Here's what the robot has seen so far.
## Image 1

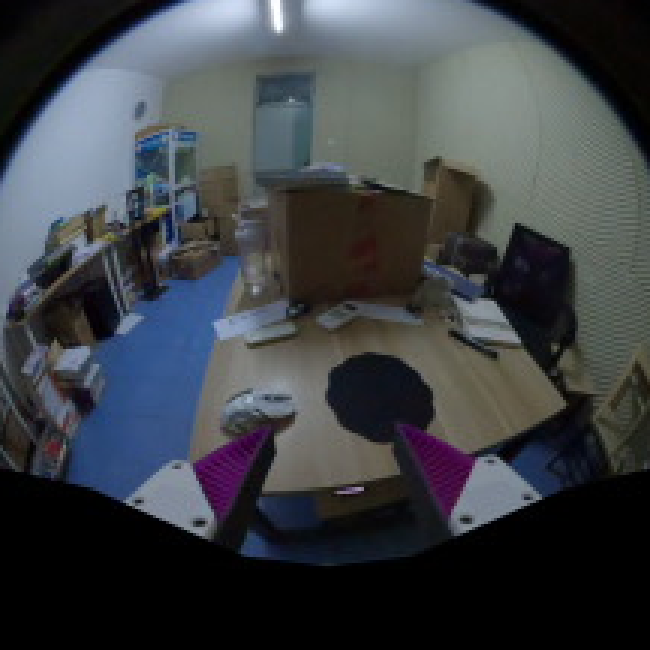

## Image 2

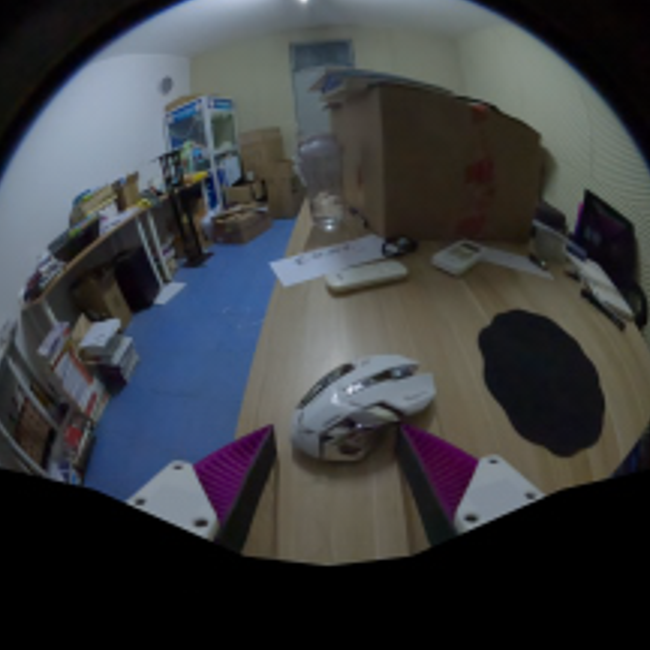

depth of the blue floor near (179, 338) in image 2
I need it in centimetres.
145.1
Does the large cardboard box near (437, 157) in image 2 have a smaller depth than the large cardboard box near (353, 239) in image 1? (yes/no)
yes
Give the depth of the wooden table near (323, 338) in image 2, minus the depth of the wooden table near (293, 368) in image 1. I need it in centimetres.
-22.6
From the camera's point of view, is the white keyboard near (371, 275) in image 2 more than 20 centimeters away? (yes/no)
yes
